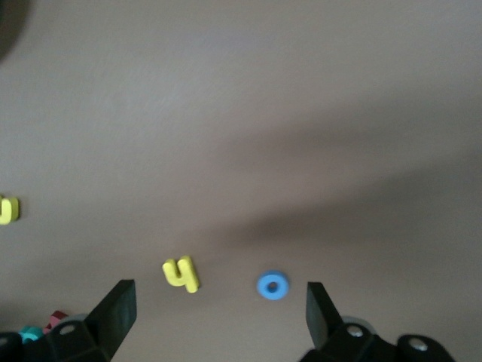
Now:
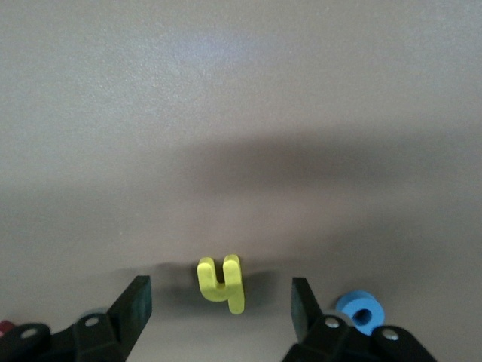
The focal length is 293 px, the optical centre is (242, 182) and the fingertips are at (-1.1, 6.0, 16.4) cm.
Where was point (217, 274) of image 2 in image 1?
[176, 268]
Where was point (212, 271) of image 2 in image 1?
[172, 267]
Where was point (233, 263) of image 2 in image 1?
[185, 261]
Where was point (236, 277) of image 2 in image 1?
[188, 269]
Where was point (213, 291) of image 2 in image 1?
[175, 280]
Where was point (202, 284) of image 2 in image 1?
[167, 276]
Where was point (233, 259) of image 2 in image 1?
[185, 259]
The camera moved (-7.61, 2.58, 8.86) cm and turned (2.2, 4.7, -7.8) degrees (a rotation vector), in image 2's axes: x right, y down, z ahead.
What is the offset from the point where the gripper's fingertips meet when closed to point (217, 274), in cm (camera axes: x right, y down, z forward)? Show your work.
In image 1: (176, 268)
Lens distortion: small
With the camera's turn undone = (176, 268) rotated by (-2.2, -4.7, 7.8) degrees = (137, 271)
Shift in x = 137 - 217 = -80 px
Pixels from centre = 137 - 242 = -105 px
Depth = (focal length * move right - pixels from centre * move ahead) / shift = (293 * (-7.61) - (-105) * 8.86) / (-80) = (-2229.73 - (-930.3)) / (-80) = -1299.43 / (-80) = 16.2 cm
Right of the camera = (x - centre x) * depth / focal length = (217 - 242) * 16.2 / 293 = -1.4 cm
Down from the camera = (y - centre y) * depth / focal length = (274 - 182) * 16.2 / 293 = 5.1 cm
Offset = (right, down, depth) - fingertips = (-1.4, 5.1, 16.2) - (-1.1, 6.0, 16.4) = (-0.3, -0.9, -0.2) cm
Is that point where the fingertips would close? yes
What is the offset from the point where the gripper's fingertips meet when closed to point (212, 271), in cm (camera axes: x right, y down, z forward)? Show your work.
In image 1: (172, 267)
Lens distortion: small
With the camera's turn undone = (172, 267) rotated by (-2.2, -4.7, 7.8) degrees = (133, 269)
Shift in x = 133 - 212 = -79 px
Pixels from centre = 133 - 242 = -109 px
Depth = (focal length * move right - pixels from centre * move ahead) / shift = (293 * (-7.61) - (-109) * 8.86) / (-79) = (-2229.73 - (-965.74)) / (-79) = -1263.99 / (-79) = 16.0 cm
Right of the camera = (x - centre x) * depth / focal length = (212 - 242) * 16.0 / 293 = -1.6 cm
Down from the camera = (y - centre y) * depth / focal length = (271 - 182) * 16.0 / 293 = 4.9 cm
Offset = (right, down, depth) - fingertips = (-1.6, 4.9, 16.0) - (-1.1, 6.0, 16.4) = (-0.5, -1.1, -0.4) cm
Is that point where the fingertips would close? maybe
